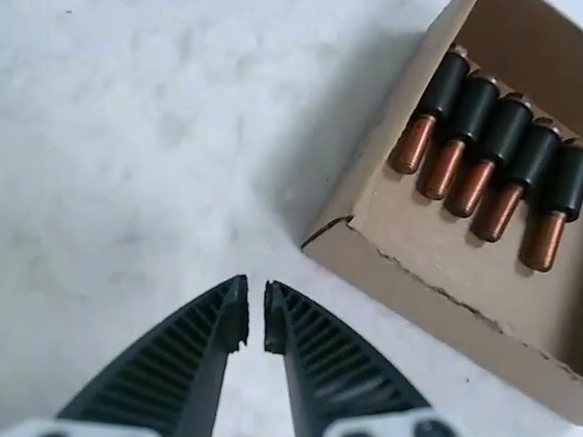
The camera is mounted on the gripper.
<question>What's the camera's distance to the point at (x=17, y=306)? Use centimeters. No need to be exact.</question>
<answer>About 17 cm.</answer>
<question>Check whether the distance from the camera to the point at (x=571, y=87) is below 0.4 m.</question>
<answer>yes</answer>
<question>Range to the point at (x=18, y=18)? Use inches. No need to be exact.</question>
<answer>The depth is 8 in.</answer>
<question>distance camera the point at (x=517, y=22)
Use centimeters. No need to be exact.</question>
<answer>The point at (x=517, y=22) sits about 23 cm away.</answer>
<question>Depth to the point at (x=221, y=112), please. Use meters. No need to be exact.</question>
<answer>I'd estimate 0.21 m.</answer>
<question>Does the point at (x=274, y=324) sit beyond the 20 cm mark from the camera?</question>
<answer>no</answer>
